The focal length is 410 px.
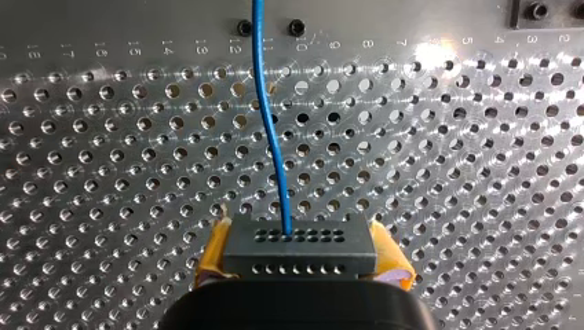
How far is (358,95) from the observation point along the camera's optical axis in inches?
10.28

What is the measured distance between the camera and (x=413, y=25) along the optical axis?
0.249 meters

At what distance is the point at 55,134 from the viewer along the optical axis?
263mm

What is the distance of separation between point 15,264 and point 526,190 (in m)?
0.357

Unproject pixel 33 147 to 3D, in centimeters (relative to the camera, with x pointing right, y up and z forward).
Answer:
(-16.6, 1.8, 26.6)

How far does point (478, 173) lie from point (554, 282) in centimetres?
10.9

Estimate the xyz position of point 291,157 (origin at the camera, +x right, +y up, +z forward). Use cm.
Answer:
(-0.2, 1.3, 27.2)

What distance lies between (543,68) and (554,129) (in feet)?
0.137

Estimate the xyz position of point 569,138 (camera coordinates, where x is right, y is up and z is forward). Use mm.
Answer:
(181, 25, 273)

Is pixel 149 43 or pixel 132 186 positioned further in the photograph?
pixel 132 186

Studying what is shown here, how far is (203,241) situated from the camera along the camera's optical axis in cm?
29.0

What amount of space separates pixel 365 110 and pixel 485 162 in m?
0.089

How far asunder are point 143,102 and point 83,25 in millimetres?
54

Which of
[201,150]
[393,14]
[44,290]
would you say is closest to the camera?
[393,14]

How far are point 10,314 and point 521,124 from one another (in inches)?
15.00

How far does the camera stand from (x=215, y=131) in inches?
10.45

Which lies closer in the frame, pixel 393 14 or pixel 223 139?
pixel 393 14

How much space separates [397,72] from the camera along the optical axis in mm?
257

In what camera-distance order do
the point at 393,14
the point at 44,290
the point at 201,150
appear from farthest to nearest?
the point at 44,290, the point at 201,150, the point at 393,14

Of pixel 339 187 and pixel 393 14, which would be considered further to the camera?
pixel 339 187

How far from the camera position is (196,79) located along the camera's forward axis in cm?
25.5

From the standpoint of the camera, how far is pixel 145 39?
0.811 ft

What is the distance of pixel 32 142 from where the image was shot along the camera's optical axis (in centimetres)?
26.5
